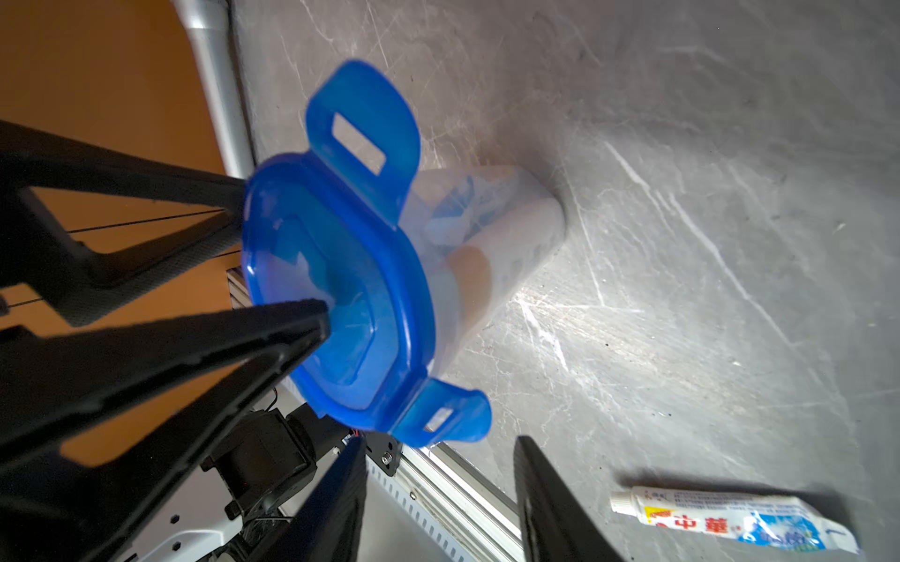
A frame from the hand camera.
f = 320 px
wrist-cam fingertip alignment to the blue lid at pixel <326, 247>: 33 millimeters to the left, then 54 millimeters up.
delta to the toothpaste tube at pixel <757, 520> (gripper frame): 165 millimeters to the right, then 94 millimeters down, then 33 millimeters forward.
the blue lid at pixel <326, 247> axial distance ahead of gripper: 21 millimeters.
